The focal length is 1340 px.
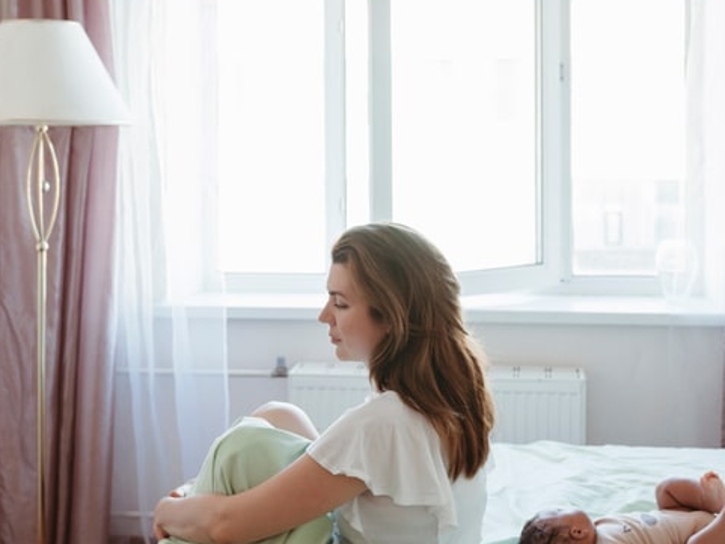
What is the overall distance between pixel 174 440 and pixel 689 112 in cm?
169

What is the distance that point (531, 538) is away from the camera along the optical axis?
91.4 inches

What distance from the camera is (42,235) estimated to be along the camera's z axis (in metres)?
3.58

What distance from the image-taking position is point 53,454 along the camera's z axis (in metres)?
3.76

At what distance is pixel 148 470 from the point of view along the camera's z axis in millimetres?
3767

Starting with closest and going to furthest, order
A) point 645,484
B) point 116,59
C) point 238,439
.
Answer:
point 238,439
point 645,484
point 116,59

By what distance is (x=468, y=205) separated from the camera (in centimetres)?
385

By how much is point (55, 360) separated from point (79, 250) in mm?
315

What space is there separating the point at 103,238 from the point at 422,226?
90 cm

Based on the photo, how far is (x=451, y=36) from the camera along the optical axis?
12.5ft

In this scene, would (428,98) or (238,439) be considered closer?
(238,439)

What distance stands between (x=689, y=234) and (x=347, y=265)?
1.94 metres

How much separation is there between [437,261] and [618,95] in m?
2.10

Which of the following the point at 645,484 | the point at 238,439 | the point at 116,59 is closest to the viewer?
the point at 238,439

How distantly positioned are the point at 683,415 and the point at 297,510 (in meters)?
2.10

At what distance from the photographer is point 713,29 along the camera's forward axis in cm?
360

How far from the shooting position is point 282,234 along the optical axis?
4.01m

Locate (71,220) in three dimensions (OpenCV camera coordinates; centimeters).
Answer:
(-79, -14, 368)

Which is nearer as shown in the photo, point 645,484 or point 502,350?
point 645,484

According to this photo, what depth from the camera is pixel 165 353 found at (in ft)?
12.6

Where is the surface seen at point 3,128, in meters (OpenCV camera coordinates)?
(-0.98, -0.39, 3.72)

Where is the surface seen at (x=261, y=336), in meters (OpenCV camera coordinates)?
(-0.29, 0.19, 3.89)

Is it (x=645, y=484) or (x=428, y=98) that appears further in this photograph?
(x=428, y=98)
